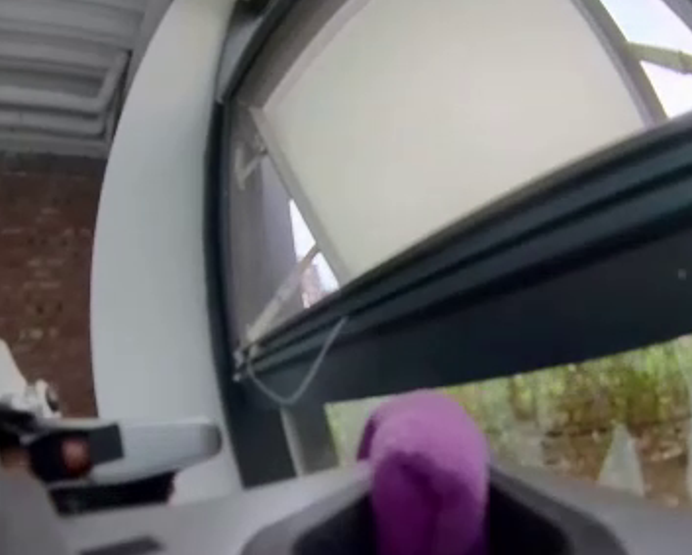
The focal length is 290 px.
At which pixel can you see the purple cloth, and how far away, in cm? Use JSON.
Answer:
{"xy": [430, 526], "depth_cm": 6.5}

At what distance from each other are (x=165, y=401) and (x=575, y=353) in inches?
26.31

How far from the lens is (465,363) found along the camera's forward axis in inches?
8.41

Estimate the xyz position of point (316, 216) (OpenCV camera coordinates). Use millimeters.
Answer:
(-83, -166, 836)

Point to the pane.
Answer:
(685, 401)

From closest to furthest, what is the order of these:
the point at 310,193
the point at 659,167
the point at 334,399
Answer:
the point at 659,167 → the point at 334,399 → the point at 310,193

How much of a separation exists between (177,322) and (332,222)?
0.436 m

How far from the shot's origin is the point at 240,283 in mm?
647

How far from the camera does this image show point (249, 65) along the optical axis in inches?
27.88

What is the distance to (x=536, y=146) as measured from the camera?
41.7 cm

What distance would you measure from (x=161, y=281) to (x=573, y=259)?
721 mm

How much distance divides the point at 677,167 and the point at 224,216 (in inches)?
29.64

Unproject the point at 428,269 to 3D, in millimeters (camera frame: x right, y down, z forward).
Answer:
(64, -7, 226)

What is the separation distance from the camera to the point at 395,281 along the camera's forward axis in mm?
254

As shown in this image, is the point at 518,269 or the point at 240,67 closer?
the point at 518,269

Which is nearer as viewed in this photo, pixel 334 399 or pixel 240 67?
pixel 334 399

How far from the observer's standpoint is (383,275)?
0.881 ft

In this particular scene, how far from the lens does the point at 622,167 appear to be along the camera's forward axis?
0.120 meters

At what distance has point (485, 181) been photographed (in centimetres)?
49.7
